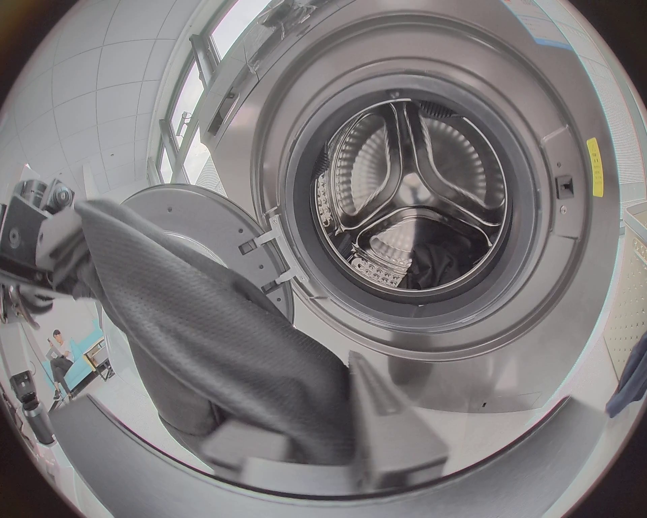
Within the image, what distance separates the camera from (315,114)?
16.8 cm

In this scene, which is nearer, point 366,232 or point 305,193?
point 305,193

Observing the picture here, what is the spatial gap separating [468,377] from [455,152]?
466 mm

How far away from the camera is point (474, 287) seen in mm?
196

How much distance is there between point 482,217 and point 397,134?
0.30m

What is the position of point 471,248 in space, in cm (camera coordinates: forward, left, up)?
(36.7, -37.7, 2.5)

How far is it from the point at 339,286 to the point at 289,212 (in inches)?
5.81

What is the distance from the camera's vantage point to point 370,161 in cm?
43.7

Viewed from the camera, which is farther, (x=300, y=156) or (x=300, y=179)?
(x=300, y=179)

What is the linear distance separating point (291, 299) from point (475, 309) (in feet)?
0.95

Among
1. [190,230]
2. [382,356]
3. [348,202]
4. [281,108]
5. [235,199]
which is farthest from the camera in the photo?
[348,202]

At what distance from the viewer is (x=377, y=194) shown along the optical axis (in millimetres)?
458

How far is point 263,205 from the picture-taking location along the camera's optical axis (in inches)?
11.61

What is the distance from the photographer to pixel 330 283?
29.4cm

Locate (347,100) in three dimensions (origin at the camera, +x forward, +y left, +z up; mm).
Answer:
(144, -25, 166)

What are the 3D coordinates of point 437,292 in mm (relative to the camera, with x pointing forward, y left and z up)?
(256, -187, -56)

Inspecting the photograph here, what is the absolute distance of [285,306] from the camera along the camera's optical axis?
30.3 cm

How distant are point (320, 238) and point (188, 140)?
8.194 feet

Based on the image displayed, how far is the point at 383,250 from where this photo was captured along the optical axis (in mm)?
521

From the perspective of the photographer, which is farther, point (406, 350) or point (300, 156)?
point (406, 350)

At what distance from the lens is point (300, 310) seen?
1.244ft

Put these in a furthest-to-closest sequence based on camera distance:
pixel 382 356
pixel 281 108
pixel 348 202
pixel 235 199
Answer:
pixel 348 202 → pixel 235 199 → pixel 382 356 → pixel 281 108

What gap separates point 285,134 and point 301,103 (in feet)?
0.16
